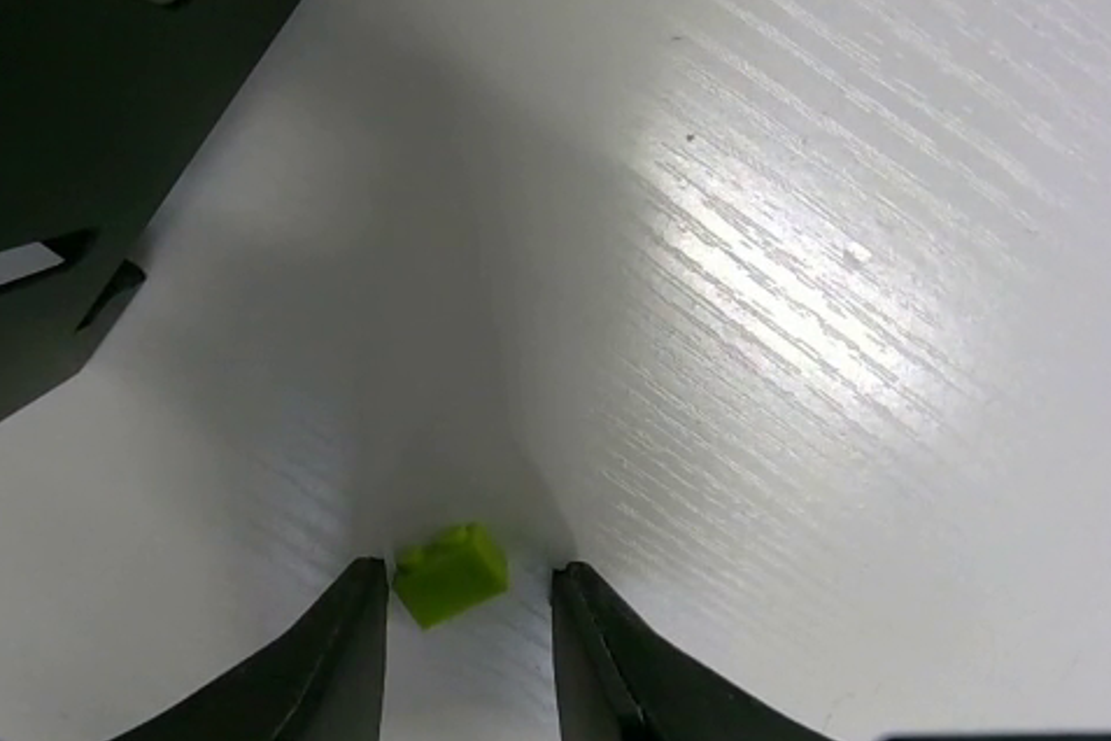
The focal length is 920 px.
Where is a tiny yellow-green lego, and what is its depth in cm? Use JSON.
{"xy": [450, 574], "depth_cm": 14.5}
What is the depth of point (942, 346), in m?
0.136
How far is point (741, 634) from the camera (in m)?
0.154
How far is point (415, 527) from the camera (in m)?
0.149
